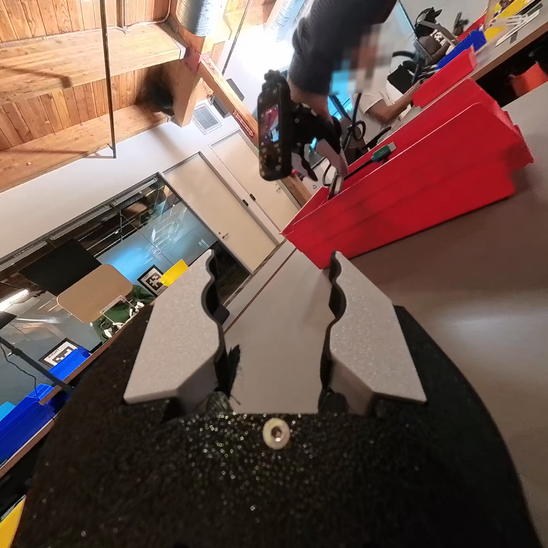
Of the spot at pixel (x=448, y=340) and the spot at pixel (x=101, y=4), the more distant from the viewpoint is the spot at pixel (x=101, y=4).
Along the camera's viewing axis, the spot at pixel (x=449, y=70) is 49.4 in out.
Between the spot at pixel (x=101, y=4) and the spot at pixel (x=449, y=70), the distance is 104.6 in.
Seen from the camera, the spot at pixel (x=13, y=327) lies at a depth of 109.7 in.
Looking through the camera, the spot at pixel (x=350, y=223) is about 13.1 in away.
The z-distance from the camera to the spot at pixel (x=478, y=382) is 5.4 in.
Measured in 3D, the distance from the spot at pixel (x=448, y=340) to the spot at pixel (x=160, y=347) is 7.6 in.
